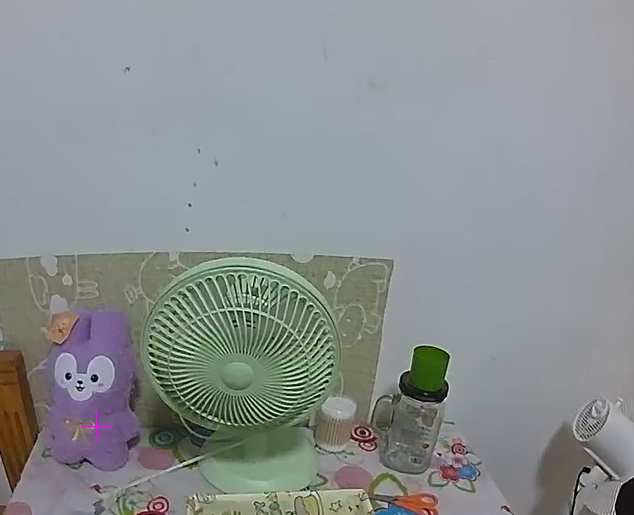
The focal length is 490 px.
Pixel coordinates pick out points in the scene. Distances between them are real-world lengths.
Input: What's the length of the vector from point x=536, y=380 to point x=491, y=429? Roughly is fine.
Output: roughly 130 mm
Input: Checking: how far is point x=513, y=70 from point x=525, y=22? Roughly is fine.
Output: roughly 91 mm
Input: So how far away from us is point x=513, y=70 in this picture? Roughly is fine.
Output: roughly 694 mm
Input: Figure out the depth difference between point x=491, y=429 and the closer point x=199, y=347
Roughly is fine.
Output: roughly 393 mm
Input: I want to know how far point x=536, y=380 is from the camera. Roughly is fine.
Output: roughly 864 mm
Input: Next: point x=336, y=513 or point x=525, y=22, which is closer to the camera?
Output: point x=336, y=513
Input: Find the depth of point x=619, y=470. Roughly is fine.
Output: roughly 733 mm
